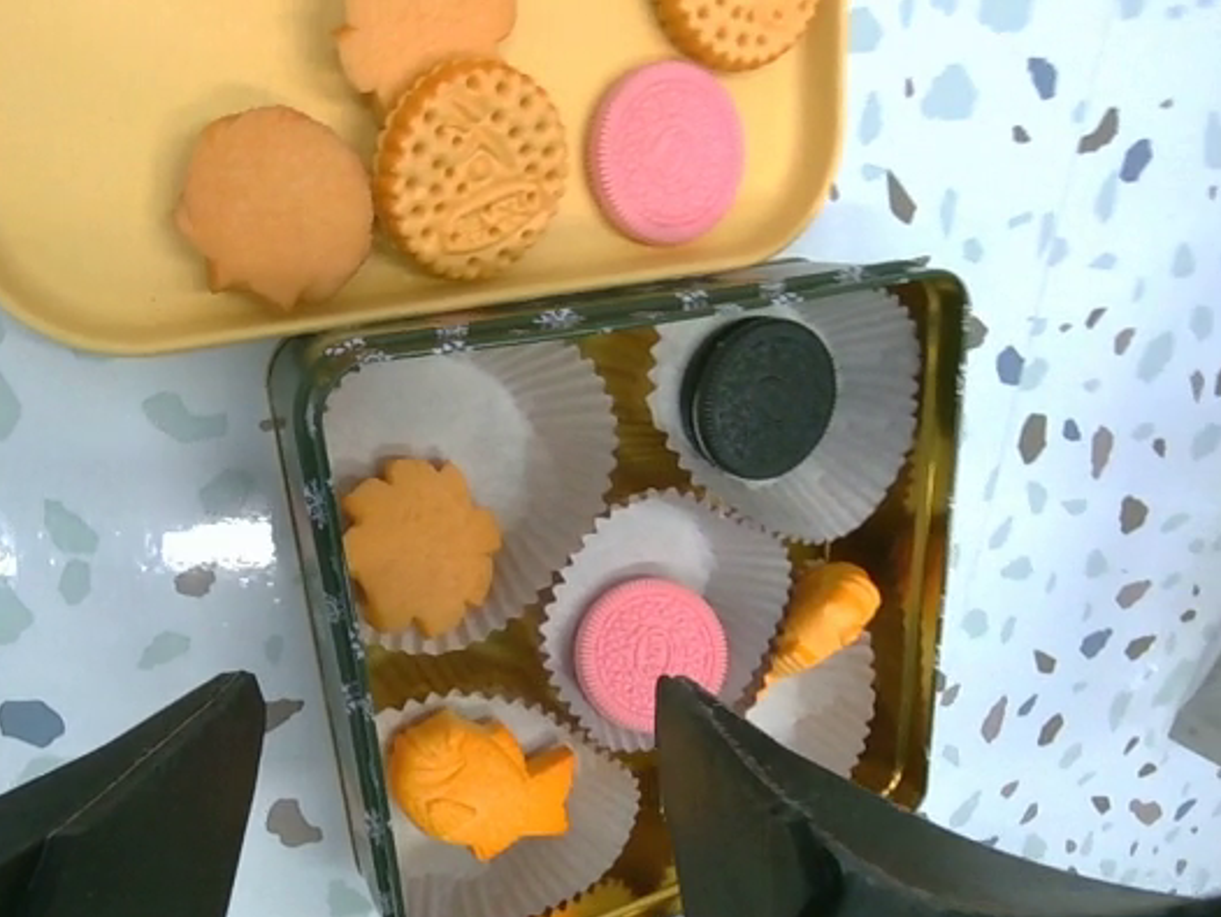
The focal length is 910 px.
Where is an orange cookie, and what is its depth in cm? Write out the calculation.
Location: (275, 203)
Opposite edges: (186, 181), (370, 230)
Size in the image = sqrt((370 - 186)^2 + (230 - 181)^2) = 190 px
Actual size ≈ 3.9 cm
Distance from the camera = focal length * actual size / size in the image = 910 * 3.9 / 190 = 18.7 cm
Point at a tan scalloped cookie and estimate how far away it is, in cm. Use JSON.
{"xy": [725, 22], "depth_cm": 22.2}
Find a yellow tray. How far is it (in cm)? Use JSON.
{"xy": [59, 98], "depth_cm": 18.3}
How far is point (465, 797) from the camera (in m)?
0.25
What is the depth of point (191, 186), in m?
0.19
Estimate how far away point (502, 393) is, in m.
0.23
